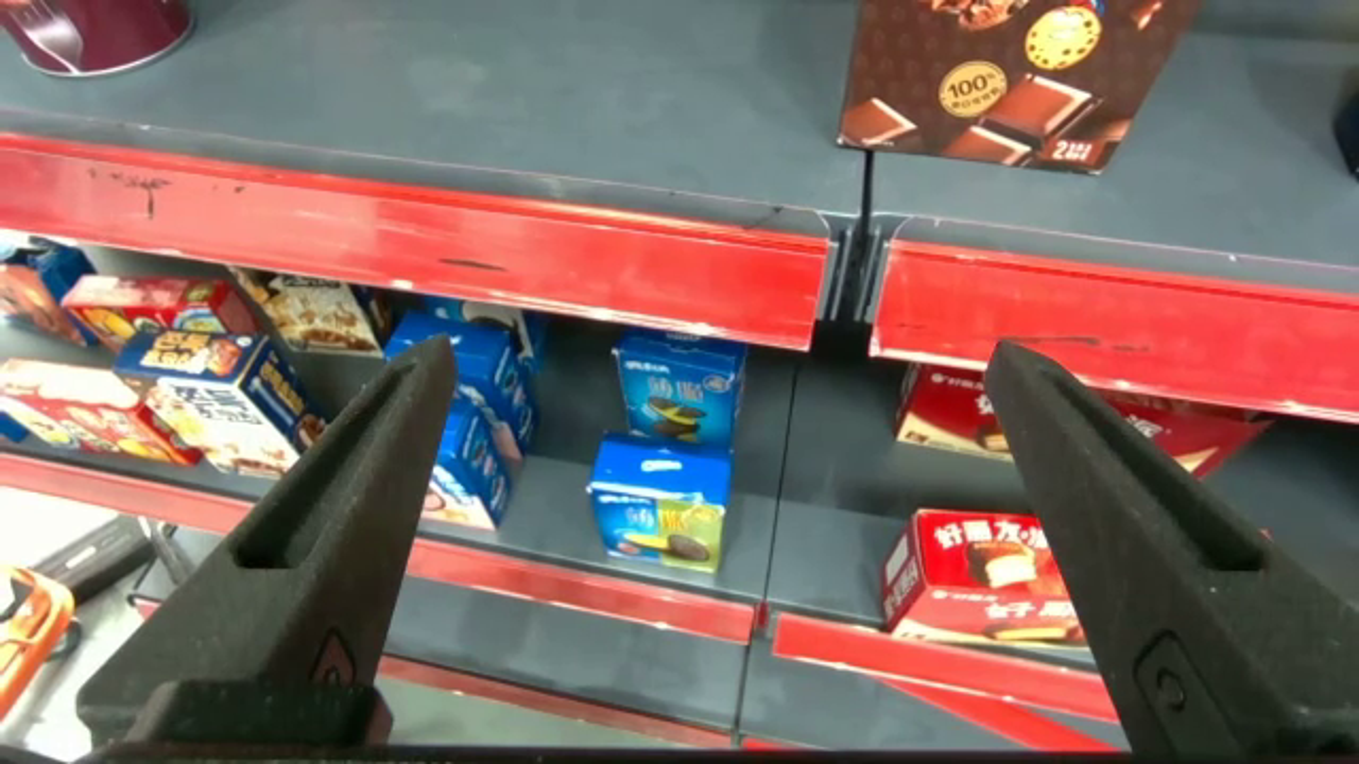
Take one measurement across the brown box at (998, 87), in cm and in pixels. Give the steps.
Actual span ≈ 8.7 cm
Edges: (848, 87), (1151, 87)
Apparent span = 1151 - 848 = 303 px
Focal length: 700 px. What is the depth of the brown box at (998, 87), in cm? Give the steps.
Distance from the camera = focal length × actual span / apparent span = 700 × 8.7 / 303 = 20.1 cm
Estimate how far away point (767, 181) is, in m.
0.234
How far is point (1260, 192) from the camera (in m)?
0.220
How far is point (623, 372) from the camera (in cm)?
56.9
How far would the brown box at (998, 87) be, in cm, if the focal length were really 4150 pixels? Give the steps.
Distance from the camera = focal length × actual span / apparent span = 4150 × 8.7 / 303 = 119.2 cm
